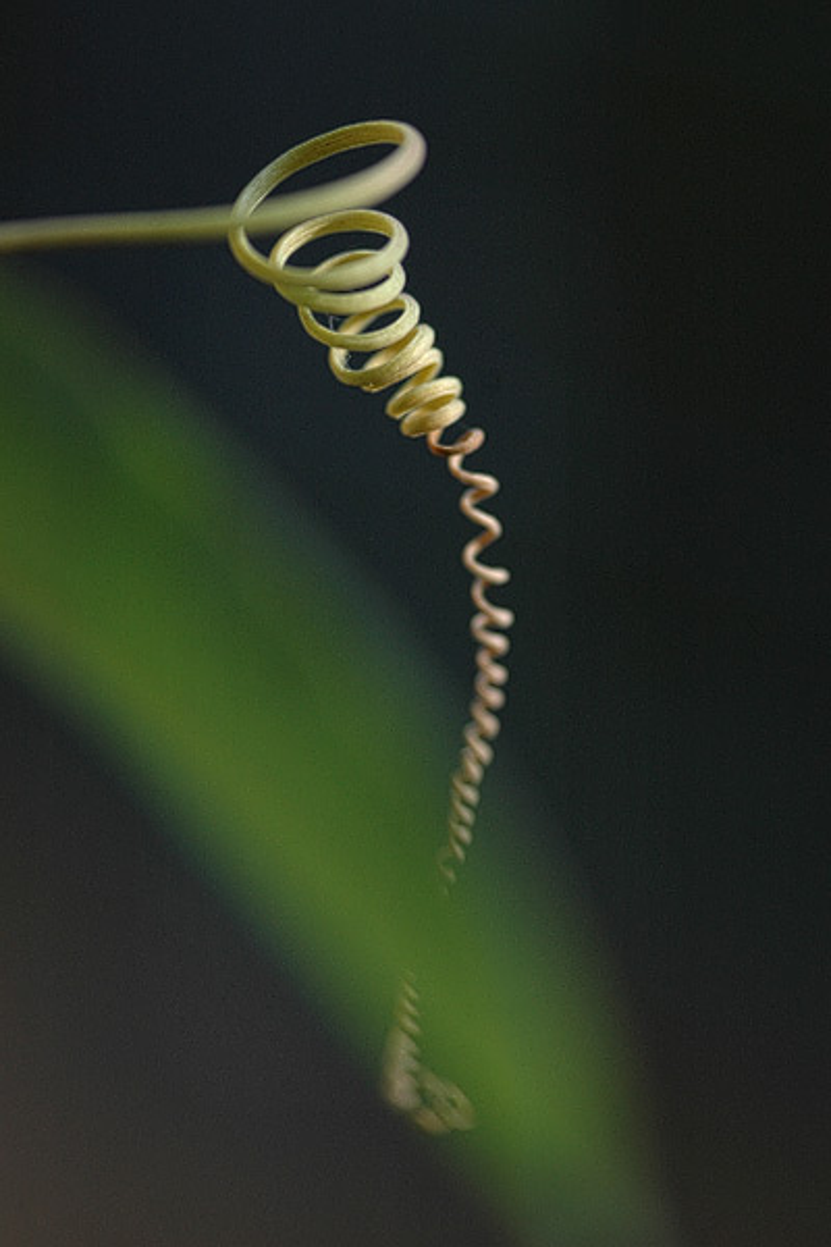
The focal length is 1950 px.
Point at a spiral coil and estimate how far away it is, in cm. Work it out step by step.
Pixel: (420, 406)
Edges: (345, 131), (462, 1121)
Apparent size = √((462 − 345)² + (1121 − 131)²) = 997 px
True size ≈ 6.0 cm
Depth = focal length × true size ÷ apparent size = 1950 × 6.0 ÷ 997 = 11.7 cm
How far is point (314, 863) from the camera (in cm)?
6.6
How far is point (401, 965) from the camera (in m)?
0.07
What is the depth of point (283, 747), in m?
0.07
